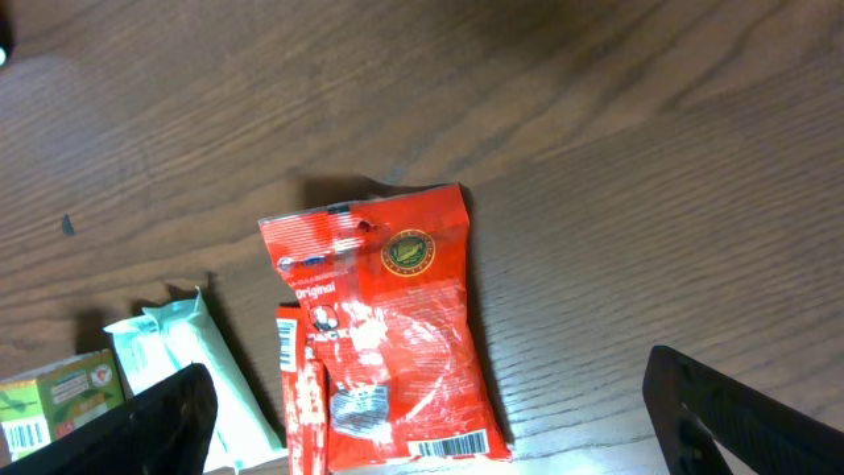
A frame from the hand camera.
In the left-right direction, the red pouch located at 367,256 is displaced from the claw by 3 centimeters to the left.
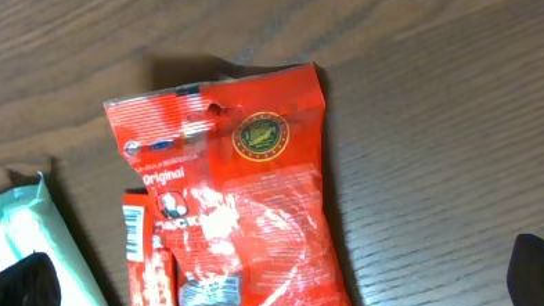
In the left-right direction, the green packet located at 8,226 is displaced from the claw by 16 centimeters to the left.
